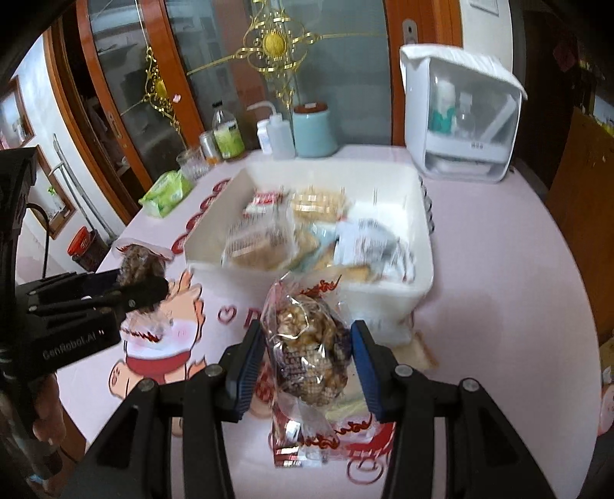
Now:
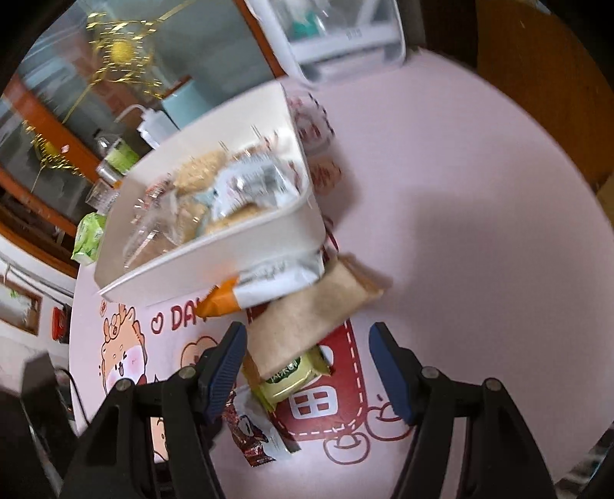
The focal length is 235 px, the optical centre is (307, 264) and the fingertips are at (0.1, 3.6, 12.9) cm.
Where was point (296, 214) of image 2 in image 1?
[414, 299]
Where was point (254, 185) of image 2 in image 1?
[375, 252]
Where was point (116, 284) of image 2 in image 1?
[212, 267]
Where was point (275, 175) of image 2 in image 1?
[394, 251]
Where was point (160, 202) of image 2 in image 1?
[279, 214]
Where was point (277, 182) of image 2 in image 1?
[392, 256]
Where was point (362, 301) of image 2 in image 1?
[425, 368]
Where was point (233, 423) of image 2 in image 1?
[281, 427]
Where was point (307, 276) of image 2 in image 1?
[397, 339]
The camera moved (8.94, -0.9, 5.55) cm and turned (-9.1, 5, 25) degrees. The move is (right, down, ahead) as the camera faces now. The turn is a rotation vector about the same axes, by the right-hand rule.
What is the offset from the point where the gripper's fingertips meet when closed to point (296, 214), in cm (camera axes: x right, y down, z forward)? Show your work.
Same point in image 1: (414, 299)
Lens distortion: too large to triangulate
Estimated depth: about 15.7 cm
Right of the camera = (x - centre x) * depth / focal length = (296 - 307) * 15.7 / 235 = -0.7 cm
Down from the camera = (y - centre y) * depth / focal length = (214 - 264) * 15.7 / 235 = -3.3 cm
Offset = (right, down, depth) - fingertips = (-0.7, -3.3, 15.7) - (0.1, 3.6, 12.9) = (-0.8, -6.9, 2.8) cm
Between the fingers? no
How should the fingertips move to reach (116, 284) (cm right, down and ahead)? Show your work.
Same point in image 1: (212, 267)
Lens distortion: too large to triangulate
Estimated depth: about 18.9 cm
Right of the camera: about -20.5 cm
Down from the camera: about 2.2 cm
Offset = (right, down, depth) - fingertips = (-20.5, 2.2, 18.9) - (0.1, 3.6, 12.9) = (-20.6, -1.4, 6.0) cm
Between the fingers? no
